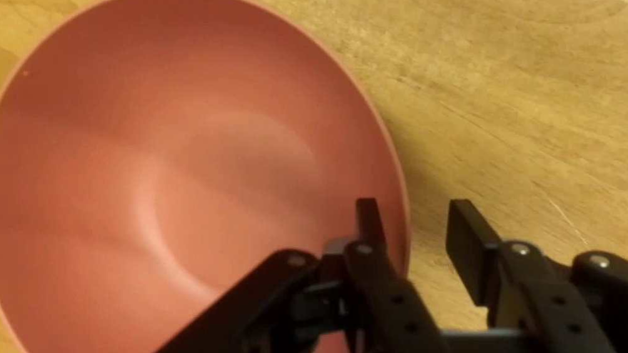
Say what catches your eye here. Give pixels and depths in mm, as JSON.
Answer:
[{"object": "red bowl", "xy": [190, 142], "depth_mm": 235}]

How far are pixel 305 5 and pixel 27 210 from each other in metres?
0.16

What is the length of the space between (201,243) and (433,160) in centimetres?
13.0

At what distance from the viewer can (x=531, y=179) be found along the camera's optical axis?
0.24 m

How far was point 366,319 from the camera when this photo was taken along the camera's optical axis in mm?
97

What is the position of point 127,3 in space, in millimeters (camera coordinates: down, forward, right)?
(-63, 170, -67)

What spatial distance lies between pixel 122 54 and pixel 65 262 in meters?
0.10

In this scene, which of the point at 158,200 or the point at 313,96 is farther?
the point at 158,200

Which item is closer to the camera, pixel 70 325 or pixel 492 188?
pixel 70 325

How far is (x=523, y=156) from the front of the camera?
0.24m

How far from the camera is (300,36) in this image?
16.3 centimetres

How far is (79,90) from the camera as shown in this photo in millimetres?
197

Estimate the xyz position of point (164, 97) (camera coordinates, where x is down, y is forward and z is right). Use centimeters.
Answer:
(-3.7, 21.9, -7.0)

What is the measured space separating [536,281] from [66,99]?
188 mm

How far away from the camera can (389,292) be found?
0.10 metres

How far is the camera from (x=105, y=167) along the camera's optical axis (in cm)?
22.3

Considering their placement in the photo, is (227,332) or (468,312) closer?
(227,332)

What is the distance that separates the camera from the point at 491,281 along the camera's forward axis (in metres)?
0.13
